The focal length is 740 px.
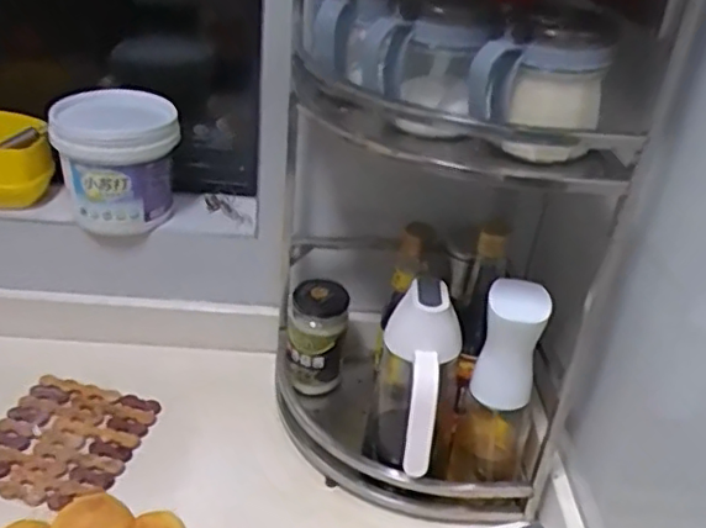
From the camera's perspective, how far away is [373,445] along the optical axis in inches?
28.50

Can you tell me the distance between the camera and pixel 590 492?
66.9cm

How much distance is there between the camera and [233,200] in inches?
34.20

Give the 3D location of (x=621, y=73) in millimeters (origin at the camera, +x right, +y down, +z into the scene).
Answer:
(189, -134, 520)

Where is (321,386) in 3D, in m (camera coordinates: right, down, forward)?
(-0.034, 0.131, 0.787)

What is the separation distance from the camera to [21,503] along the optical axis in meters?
0.66

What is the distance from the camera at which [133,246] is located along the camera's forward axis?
2.659ft

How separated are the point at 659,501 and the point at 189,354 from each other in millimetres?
522

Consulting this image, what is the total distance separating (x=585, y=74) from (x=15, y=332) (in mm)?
673

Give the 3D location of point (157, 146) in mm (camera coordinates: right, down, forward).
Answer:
(-199, -120, 752)

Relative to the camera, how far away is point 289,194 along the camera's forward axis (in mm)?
775

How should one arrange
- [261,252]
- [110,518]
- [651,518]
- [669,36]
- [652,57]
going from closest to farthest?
1. [669,36]
2. [652,57]
3. [110,518]
4. [651,518]
5. [261,252]

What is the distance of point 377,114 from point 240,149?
1.375 feet

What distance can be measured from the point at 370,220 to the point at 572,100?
291 millimetres

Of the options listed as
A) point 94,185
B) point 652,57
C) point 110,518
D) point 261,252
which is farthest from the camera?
point 261,252

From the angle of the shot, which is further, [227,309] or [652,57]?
[227,309]

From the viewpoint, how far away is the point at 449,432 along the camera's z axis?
2.274ft

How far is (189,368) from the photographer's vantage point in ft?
2.87

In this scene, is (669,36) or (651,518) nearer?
(669,36)

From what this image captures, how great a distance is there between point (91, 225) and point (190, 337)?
17.4cm

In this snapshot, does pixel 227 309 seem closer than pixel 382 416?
No

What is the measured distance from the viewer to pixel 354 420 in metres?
0.78

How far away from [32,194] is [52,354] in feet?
0.63
